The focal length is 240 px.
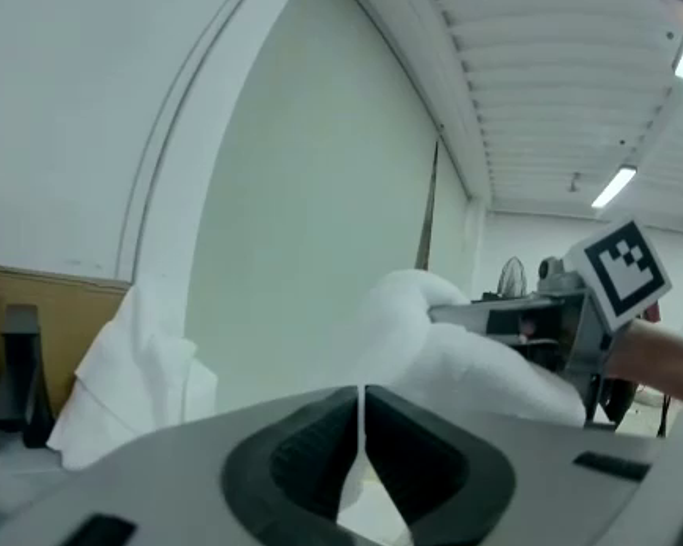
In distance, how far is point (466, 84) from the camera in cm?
150.6

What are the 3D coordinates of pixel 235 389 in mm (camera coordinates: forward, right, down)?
(667, -332, 361)

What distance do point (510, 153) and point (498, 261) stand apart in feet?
5.662

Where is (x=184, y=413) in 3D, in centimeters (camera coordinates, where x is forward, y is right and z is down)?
(23.8, -19.2, 17.0)

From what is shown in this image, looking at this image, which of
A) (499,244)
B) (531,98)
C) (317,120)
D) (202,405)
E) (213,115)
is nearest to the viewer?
(202,405)

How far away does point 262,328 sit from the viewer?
29.04 inches

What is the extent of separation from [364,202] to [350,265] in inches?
12.29

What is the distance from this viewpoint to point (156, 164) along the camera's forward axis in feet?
1.056

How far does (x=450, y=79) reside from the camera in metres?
1.359

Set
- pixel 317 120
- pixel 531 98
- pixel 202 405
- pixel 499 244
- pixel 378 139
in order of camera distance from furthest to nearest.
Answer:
pixel 499 244
pixel 531 98
pixel 378 139
pixel 317 120
pixel 202 405

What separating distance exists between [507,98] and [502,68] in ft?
1.133

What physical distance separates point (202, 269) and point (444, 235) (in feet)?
7.369

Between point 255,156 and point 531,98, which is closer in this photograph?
point 255,156

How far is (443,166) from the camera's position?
2.023 m

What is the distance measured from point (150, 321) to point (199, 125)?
0.338 m

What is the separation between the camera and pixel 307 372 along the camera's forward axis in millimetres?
940

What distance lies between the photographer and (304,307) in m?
0.883

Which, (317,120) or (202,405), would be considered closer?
(202,405)

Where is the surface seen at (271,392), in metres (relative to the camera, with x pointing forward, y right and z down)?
(0.791, -0.255, 0.430)

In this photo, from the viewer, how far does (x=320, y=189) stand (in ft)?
2.829

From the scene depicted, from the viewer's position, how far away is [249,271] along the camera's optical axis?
67.7cm

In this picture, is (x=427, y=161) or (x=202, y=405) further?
(x=427, y=161)

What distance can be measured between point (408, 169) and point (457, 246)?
65.49 inches
